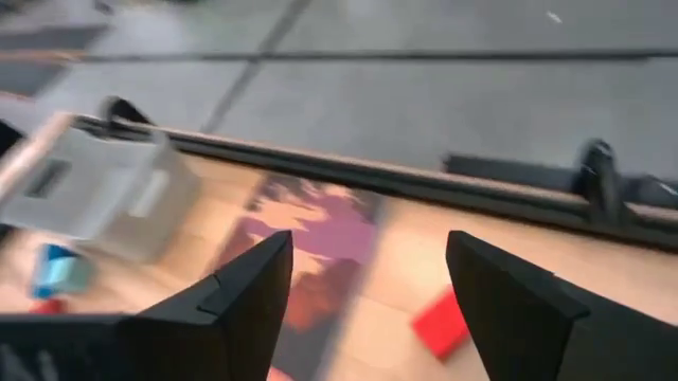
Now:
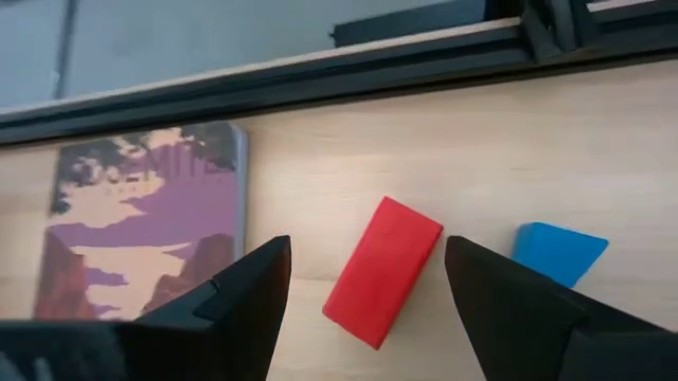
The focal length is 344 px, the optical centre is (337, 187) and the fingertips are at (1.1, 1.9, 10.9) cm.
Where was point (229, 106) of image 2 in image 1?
[385, 187]
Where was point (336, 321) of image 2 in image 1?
[417, 333]
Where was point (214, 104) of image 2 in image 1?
[377, 183]
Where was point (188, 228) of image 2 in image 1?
[332, 248]
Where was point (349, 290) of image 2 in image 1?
[430, 316]
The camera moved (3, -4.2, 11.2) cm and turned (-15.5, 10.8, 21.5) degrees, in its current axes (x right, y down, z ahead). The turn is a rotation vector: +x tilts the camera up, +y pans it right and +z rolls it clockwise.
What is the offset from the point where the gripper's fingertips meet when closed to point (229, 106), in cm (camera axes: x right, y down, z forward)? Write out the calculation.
Match in image 1: (385, 187)
Lens distortion: small
Corrected for the turn = (385, 187) rotated by (15.5, -10.8, -21.5) degrees = (300, 88)
Disparity in x = 300 - 229 = 71 px
Pixels from centre = 300 - 337 = -37 px
Depth = (focal length * move right - pixels from centre * move ahead) / disparity = (344 * 3 - (-37) * 11.2) / 71 = (1032 - (-414.4)) / 71 = 1446.4 / 71 = 20.4 cm
Right of the camera = (x - centre x) * depth / focal length = (229 - 337) * 20.4 / 344 = -6.4 cm
Down from the camera = (y - centre y) * depth / focal length = (106 - 187) * 20.4 / 344 = -4.8 cm
From the fingertips = (right, down, depth) - fingertips = (-6.4, -4.8, 20.4) - (1.1, 1.9, 10.9) = (-7.5, -6.7, 9.5) cm
Between the fingers? no
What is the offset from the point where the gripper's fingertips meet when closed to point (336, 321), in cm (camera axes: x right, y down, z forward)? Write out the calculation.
Match in image 1: (417, 333)
Lens distortion: small
Corrected for the turn = (417, 333) rotated by (15.5, -10.8, -21.5) degrees = (376, 208)
Disparity in y = 208 - 321 = -113 px
Pixels from centre = 208 - 187 = 21 px
Depth = (focal length * move down - pixels from centre * move ahead) / disparity = (344 * (-4.2) - 21 * 11.2) / (-113) = (-1444.8 - 235.2) / (-113) = -1680 / (-113) = 14.9 cm
Right of the camera = (x - centre x) * depth / focal length = (336 - 337) * 14.9 / 344 = 0.0 cm
Down from the camera = (y - centre y) * depth / focal length = (321 - 187) * 14.9 / 344 = 5.8 cm
From the fingertips = (right, down, depth) - fingertips = (0.0, 5.8, 14.9) - (1.1, 1.9, 10.9) = (-1.1, 3.9, 4.0) cm
Between the fingers? no
